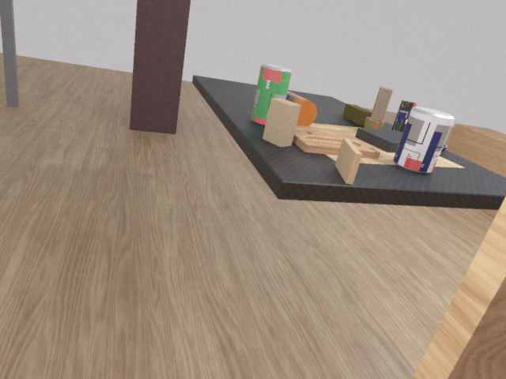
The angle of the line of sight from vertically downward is 67 degrees.
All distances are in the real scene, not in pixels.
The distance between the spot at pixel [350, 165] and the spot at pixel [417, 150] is 19.6 cm.
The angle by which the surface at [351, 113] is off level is 90 degrees.
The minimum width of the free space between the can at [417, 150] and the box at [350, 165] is 14.0 cm.
